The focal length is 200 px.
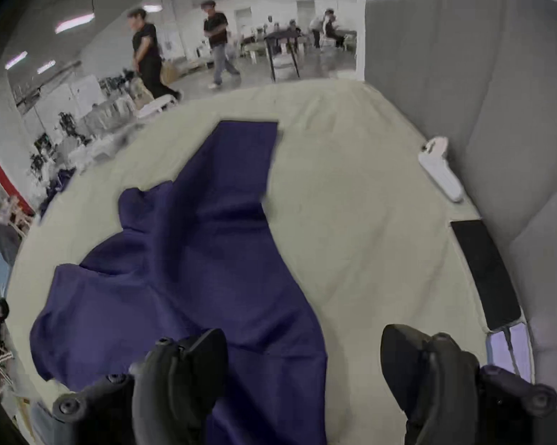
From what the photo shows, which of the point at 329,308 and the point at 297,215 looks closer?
the point at 329,308

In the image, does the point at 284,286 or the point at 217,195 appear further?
the point at 217,195

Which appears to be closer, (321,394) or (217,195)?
(321,394)

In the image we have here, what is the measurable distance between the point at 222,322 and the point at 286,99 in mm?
576

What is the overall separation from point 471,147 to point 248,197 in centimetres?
35.0

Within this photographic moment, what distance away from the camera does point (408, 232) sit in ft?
0.693

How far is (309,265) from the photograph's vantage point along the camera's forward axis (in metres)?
0.211

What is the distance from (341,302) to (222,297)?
0.397 ft

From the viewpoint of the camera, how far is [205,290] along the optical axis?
208 millimetres

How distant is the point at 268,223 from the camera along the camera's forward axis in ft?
0.834

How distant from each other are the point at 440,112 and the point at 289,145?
0.973 feet

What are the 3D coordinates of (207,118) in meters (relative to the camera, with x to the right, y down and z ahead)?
(-0.214, -0.308, 0.535)

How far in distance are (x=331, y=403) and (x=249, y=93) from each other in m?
0.806

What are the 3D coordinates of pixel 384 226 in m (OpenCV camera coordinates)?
(0.127, 0.004, 0.223)

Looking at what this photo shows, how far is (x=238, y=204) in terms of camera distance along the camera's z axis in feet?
0.887

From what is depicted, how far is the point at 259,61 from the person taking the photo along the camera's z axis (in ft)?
13.420

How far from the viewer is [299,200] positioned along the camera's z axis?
0.886 feet

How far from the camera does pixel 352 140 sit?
0.345 meters

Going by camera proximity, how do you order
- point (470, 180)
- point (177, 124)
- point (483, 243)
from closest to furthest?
point (483, 243) < point (470, 180) < point (177, 124)

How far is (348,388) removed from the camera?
12.9 cm

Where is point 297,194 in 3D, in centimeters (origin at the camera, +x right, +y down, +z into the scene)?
(2.6, -3.9, 27.8)

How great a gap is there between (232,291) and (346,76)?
3.099 m

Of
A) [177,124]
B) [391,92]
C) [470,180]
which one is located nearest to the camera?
[470,180]
